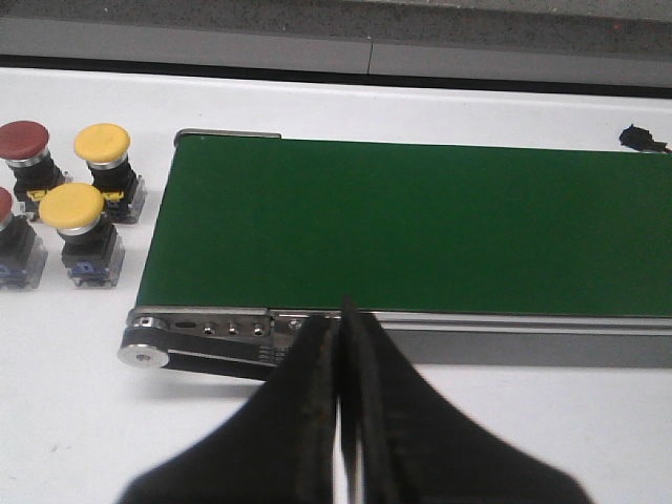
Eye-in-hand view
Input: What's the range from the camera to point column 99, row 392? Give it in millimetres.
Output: about 338 mm
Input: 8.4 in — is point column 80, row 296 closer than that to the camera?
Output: nope
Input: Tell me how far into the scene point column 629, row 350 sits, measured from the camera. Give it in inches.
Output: about 13.8 in
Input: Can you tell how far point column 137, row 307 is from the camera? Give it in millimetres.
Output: about 301 mm
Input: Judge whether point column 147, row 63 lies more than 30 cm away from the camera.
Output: yep
